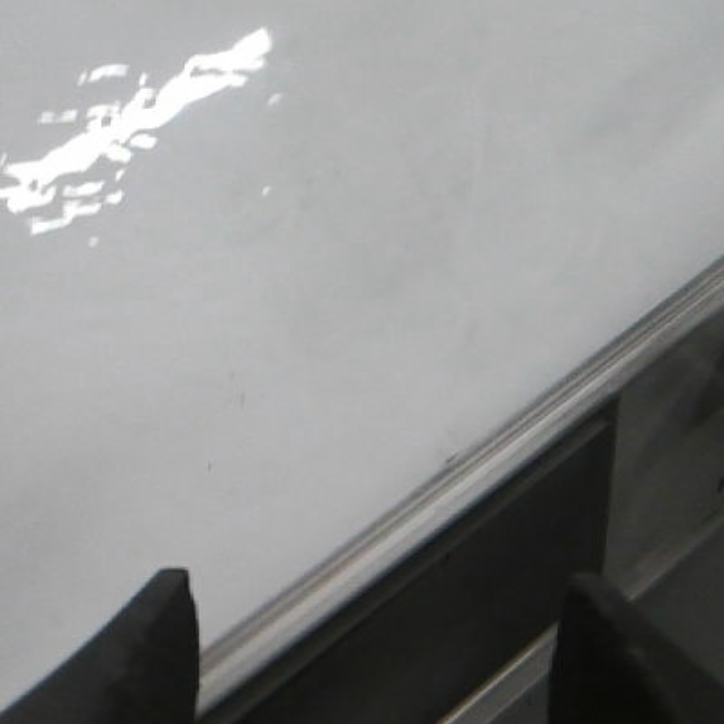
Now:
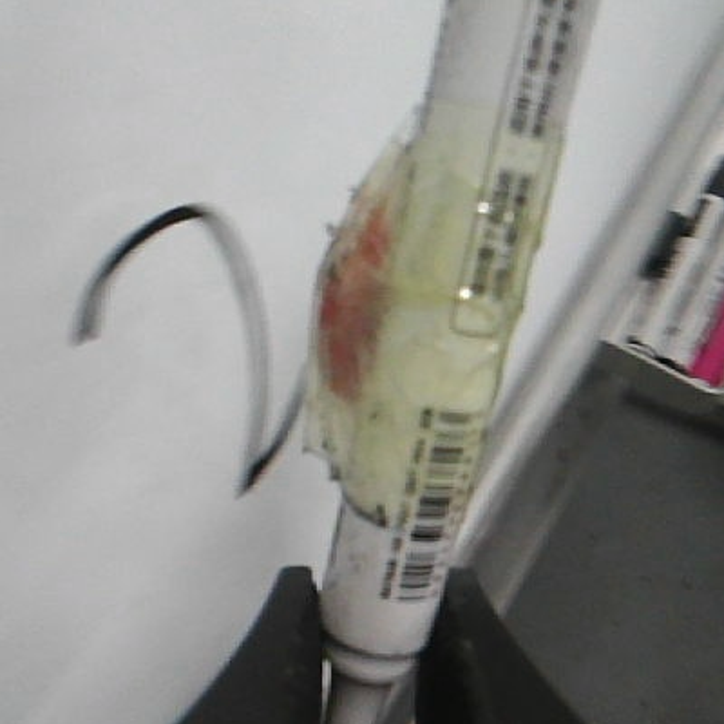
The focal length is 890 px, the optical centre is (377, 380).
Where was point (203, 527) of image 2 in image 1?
[441, 299]
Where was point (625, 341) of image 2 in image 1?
out of view
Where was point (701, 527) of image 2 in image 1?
out of view
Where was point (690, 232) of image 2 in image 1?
out of view
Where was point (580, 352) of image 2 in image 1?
out of view
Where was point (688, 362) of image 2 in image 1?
out of view
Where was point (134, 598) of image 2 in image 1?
[392, 322]
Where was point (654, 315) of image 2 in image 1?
out of view
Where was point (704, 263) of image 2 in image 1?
out of view
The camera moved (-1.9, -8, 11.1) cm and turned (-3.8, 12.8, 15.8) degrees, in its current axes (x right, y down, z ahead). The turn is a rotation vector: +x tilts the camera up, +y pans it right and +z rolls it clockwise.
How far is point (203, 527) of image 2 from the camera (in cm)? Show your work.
In image 1: (441, 299)
Lens distortion: small
Without the rotation = (441, 299) rotated by (3.8, -12.8, -15.8) degrees = (210, 251)
Parallax in y = 251 - 527 = -276 px
Pixels from centre = 251 - 380 = -129 px
Depth = (focal length · move down - pixels from centre · move ahead) / parallax = (890 · (-8) - (-129) · 11.1) / (-276) = (-7120 - (-1431.9)) / (-276) = -5688.1 / (-276) = 20.6 cm
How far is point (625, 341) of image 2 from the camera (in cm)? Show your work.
In image 1: out of view, so can't triangulate
Depth ≈ 44.7 cm
